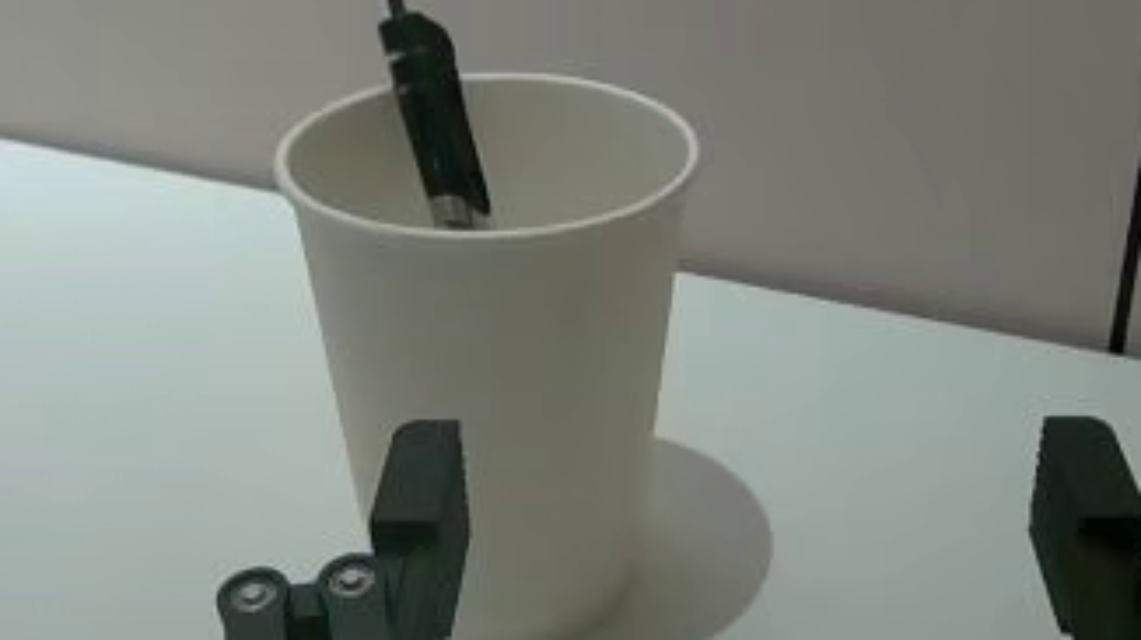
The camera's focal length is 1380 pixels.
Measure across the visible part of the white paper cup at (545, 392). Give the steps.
Actual span ≈ 12.8 cm
Endpoints: (467, 79), (601, 612)
Apparent span = sqrt((601 - 467)^2 + (612 - 79)^2) = 550 px
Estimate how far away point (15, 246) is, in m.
0.490
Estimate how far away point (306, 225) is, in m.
0.267
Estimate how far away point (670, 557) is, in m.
0.344
